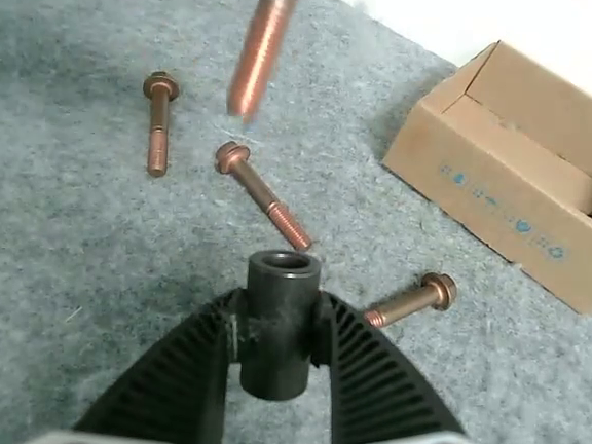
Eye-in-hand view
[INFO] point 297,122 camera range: 12 in
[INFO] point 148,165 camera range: 10 in
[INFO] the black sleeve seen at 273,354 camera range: 5 in
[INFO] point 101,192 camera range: 9 in
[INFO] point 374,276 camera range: 10 in
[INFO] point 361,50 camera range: 16 in
